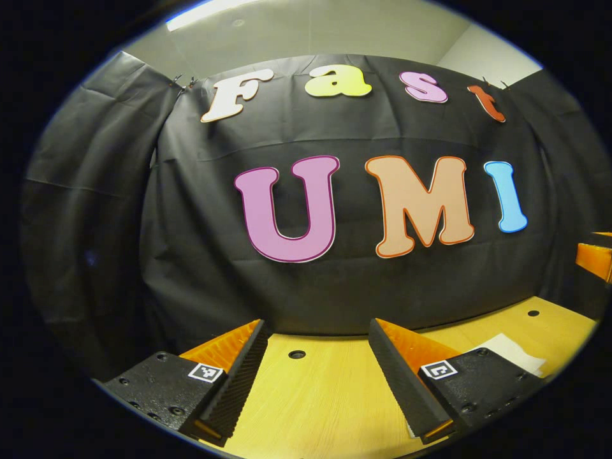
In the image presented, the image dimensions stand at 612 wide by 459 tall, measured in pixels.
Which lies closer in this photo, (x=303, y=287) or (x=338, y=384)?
(x=338, y=384)

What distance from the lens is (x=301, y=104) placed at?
553 millimetres

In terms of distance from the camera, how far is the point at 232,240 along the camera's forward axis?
1.914ft

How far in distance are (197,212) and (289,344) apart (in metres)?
0.57

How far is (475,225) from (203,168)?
2.880ft

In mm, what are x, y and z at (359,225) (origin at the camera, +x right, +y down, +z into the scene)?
(138, -11, 511)

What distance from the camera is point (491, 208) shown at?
44.9 centimetres

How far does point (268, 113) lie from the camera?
1.873 feet

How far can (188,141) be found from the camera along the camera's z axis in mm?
584

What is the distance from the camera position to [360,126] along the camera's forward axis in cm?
52.7

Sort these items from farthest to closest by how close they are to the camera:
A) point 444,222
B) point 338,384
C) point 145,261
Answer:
1. point 145,261
2. point 444,222
3. point 338,384

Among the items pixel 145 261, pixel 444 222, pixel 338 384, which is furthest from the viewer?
pixel 145 261

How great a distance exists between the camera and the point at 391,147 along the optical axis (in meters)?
0.51

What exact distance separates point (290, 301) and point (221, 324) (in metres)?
0.28

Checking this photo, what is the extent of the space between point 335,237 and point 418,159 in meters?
0.36

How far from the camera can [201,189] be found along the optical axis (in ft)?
1.92

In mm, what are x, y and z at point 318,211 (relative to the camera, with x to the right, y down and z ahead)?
(32, -54, 525)

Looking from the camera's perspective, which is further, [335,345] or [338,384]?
[335,345]

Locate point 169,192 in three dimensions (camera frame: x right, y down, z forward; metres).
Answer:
(-0.473, -0.148, 0.583)

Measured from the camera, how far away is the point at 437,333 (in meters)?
0.46

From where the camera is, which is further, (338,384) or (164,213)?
(164,213)

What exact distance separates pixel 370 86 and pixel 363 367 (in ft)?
3.25

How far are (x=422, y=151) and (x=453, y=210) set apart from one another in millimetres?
215
